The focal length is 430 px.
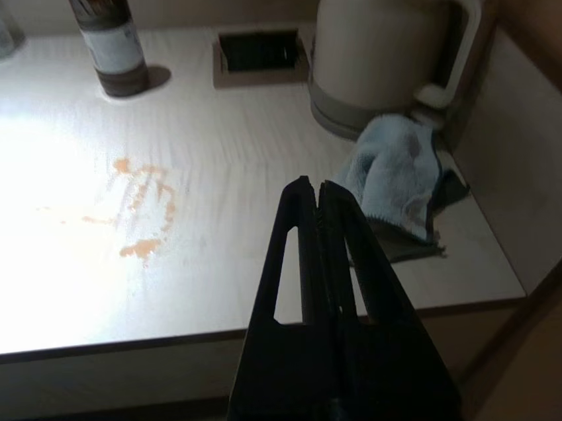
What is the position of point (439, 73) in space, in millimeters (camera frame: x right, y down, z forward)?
(175, -152, 468)

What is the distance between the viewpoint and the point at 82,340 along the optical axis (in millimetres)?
347

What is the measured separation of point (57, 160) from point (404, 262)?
15.57 inches

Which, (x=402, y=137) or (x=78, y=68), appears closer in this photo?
(x=402, y=137)

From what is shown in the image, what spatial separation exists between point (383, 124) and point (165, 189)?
237 mm

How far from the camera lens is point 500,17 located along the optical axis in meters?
0.383

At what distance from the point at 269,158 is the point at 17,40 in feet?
1.540

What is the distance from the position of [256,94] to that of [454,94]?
10.10 inches

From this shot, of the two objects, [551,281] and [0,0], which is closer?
[551,281]

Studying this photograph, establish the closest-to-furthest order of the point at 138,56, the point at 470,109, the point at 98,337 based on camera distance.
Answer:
1. the point at 98,337
2. the point at 470,109
3. the point at 138,56

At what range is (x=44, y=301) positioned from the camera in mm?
370

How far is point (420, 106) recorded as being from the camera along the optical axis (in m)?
0.473

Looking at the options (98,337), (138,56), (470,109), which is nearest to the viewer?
(98,337)

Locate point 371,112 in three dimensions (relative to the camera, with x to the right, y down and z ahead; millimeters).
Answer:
(100, -109, 472)

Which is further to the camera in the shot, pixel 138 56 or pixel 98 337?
pixel 138 56

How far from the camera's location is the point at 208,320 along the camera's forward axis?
1.178ft

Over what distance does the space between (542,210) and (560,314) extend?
0.093 m

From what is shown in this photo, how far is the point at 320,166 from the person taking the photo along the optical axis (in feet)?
1.584

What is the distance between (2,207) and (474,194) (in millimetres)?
494

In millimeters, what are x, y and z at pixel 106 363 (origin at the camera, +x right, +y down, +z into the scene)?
(-150, 132, 367)

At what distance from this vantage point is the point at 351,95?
1.534 ft

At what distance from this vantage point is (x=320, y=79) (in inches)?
19.47

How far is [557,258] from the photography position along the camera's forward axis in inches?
13.06
